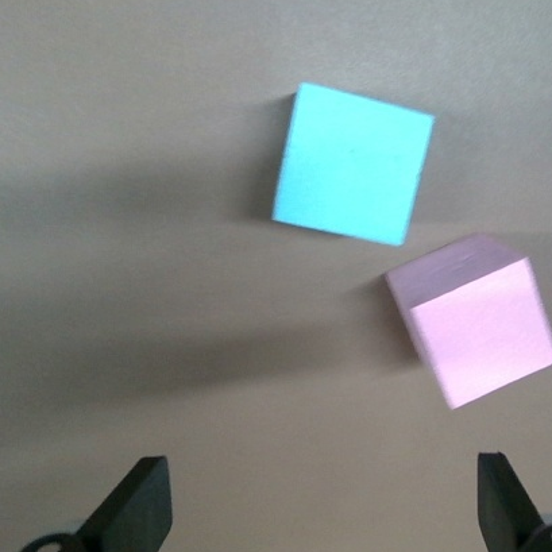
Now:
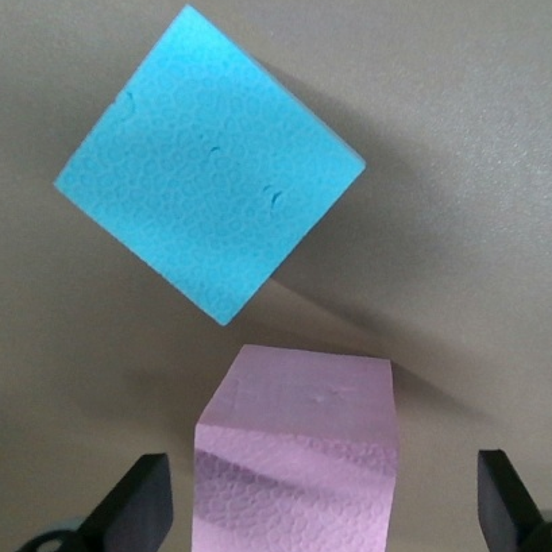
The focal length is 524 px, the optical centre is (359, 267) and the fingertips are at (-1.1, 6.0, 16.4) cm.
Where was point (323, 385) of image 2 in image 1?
[455, 261]
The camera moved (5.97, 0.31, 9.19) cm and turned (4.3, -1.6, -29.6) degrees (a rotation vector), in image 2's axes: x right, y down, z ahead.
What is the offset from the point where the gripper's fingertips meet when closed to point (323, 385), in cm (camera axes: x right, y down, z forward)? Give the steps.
Same point in image 1: (455, 261)
Lens distortion: small
With the camera's turn undone = (455, 261) rotated by (-4.3, 1.6, 29.6) degrees = (450, 351)
Parallax in x = 450 - 323 = 127 px
Pixels from centre = 450 - 359 = 91 px
Depth = (focal length * move right - pixels from centre * move ahead) / parallax = (524 * 5.97 - 91 * 9.19) / 127 = (3128.28 - 836.29) / 127 = 2291.99 / 127 = 18.0 cm
Right of the camera = (x - centre x) * depth / focal length = (323 - 359) * 18.0 / 524 = -1.2 cm
Down from the camera = (y - centre y) * depth / focal length = (385 - 267) * 18.0 / 524 = 4.1 cm
Offset = (right, down, depth) - fingertips = (-1.2, 4.1, 18.0) - (-1.1, 6.0, 16.4) = (-0.1, -1.9, 1.6) cm
Between the fingers? no
